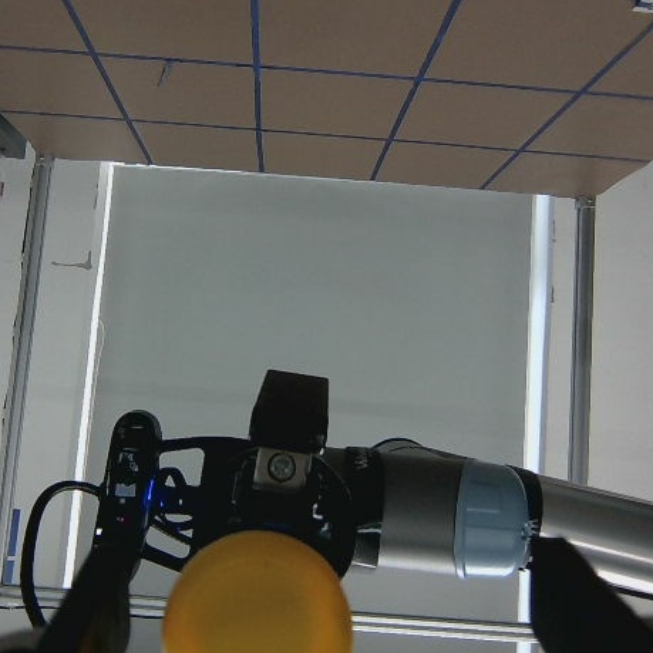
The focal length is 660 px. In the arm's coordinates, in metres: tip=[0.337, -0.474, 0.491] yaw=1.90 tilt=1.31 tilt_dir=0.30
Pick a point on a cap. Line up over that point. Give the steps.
Cap: at (255, 596)
Spot straight below the gripper: above the picture
Offset right in the picture: about -0.019 m
Offset up in the picture: about -0.113 m
Picture right, in the arm's axes = (cos(yaw), sin(yaw)) = (cos(1.90), sin(1.90)) = (-0.323, 0.946)
Picture up, in the arm's axes = (-sin(yaw), cos(yaw)) = (-0.946, -0.323)
Move = offset right * picture right + offset up * picture up = -0.019 * (-0.323, 0.946) + (-0.113) * (-0.946, -0.323) = (0.113, 0.019) m
New position = tip + move = (0.337, -0.474) + (0.113, 0.019) = (0.450, -0.455) m
Distance to move = sqrt(0.113^2 + 0.019^2) = 0.115 m
Already lined up (within 0.02 m)? 0.115 >= 0.02, so no
